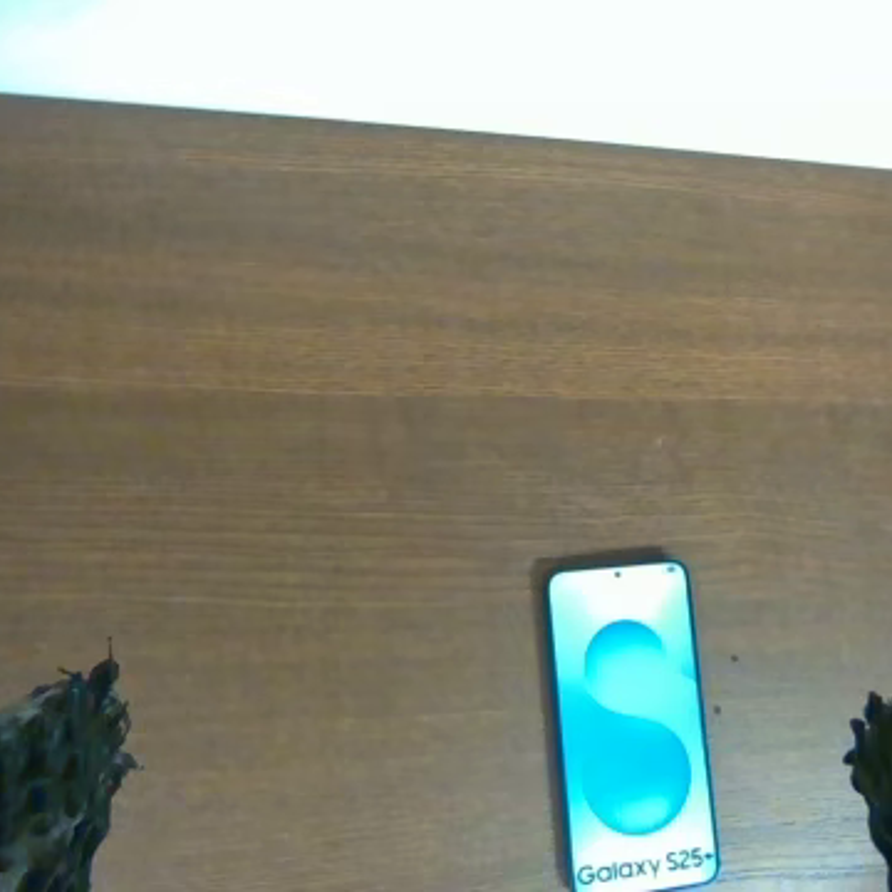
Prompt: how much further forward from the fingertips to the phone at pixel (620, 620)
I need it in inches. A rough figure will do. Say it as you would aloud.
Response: ten inches

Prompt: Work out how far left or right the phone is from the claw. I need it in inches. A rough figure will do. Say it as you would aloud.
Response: right two inches

